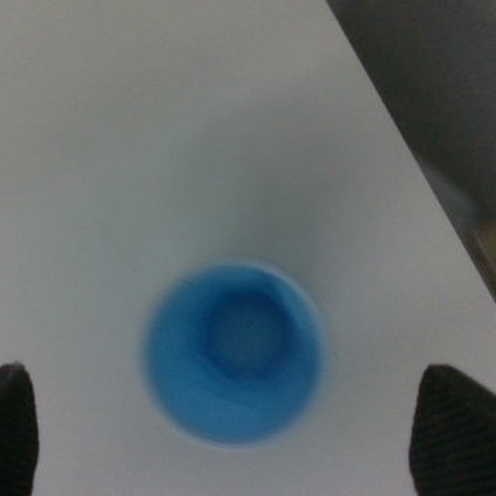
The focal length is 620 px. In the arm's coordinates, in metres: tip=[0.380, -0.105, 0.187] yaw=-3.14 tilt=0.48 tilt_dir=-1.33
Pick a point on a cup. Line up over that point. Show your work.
Cup: pixel (234, 352)
Spot straight below the gripper: (249, 363)
Gap right in the picture ≈ -0.007 m
Gap up in the picture ≈ 0.005 m
Picture right, in the arm's axes = (cos(yaw), sin(yaw)) = (cos(-3.14), sin(-3.14)) = (-1.000, -0.002)
Picture up, in the arm's axes = (-sin(yaw), cos(yaw)) = (0.002, -1.000)
Move = gap right · picture right + gap up · picture up = -0.007 · (-1.000, -0.002) + 0.005 · (0.002, -1.000) = (0.007, -0.005) m
New position = tip + move = (0.380, -0.105) + (0.007, -0.005) = (0.387, -0.110) m
Length of the move = √(0.007² + (-0.005)²) = 0.009 m
Lined up before the move (within 0.02 m)? 0.009 < 0.02, so yes
